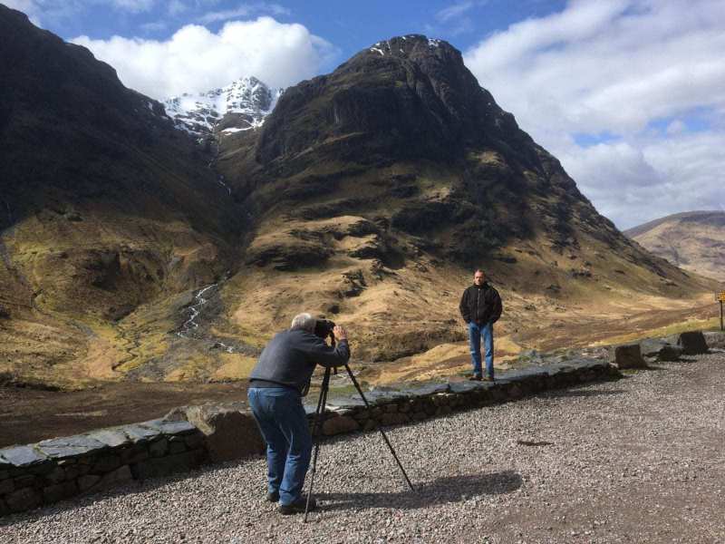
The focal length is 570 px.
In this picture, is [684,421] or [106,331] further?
[106,331]

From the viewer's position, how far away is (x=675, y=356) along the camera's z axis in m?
20.7

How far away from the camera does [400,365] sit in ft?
156

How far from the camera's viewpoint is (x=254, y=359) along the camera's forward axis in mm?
51406

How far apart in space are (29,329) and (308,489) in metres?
54.6

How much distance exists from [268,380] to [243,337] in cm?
5577

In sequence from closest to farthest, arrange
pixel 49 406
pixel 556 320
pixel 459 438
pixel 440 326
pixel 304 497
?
1. pixel 304 497
2. pixel 459 438
3. pixel 49 406
4. pixel 440 326
5. pixel 556 320

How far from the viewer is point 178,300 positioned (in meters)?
75.3

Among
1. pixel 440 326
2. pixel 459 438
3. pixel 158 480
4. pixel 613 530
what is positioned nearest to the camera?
pixel 613 530

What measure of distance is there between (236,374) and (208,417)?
126ft

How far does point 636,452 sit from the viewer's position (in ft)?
30.9

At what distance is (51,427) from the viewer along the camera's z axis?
25188mm

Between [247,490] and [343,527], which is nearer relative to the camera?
[343,527]

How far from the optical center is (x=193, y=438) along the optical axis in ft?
31.9

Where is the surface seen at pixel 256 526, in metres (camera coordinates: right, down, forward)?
(-1.33, 3.17, 7.14)

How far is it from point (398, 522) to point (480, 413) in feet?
21.1

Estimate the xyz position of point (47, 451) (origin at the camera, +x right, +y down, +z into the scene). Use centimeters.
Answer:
(-462, 264, 839)

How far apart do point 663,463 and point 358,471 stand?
469cm

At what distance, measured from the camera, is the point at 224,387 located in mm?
41406

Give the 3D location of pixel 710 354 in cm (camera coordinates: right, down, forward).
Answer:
(1354, 319, 2222)

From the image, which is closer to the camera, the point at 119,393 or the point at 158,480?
the point at 158,480

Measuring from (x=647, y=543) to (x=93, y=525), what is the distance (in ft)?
21.9

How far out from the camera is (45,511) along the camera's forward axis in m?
7.87
